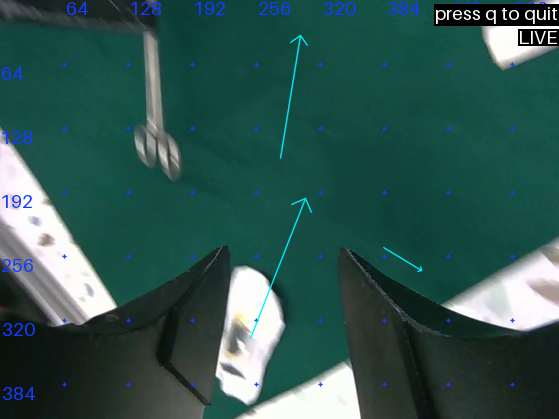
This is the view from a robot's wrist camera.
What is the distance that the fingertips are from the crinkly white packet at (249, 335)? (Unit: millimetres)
154 millimeters
